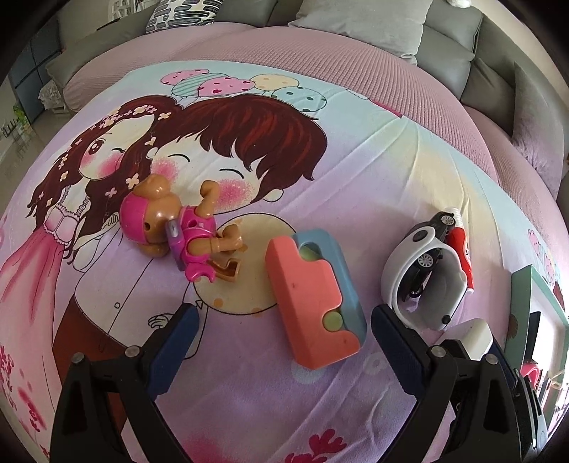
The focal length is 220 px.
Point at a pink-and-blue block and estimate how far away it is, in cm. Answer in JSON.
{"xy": [313, 299], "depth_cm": 10.2}
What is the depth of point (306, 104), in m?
0.187
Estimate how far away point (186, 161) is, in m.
0.143
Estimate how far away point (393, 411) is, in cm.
9.5
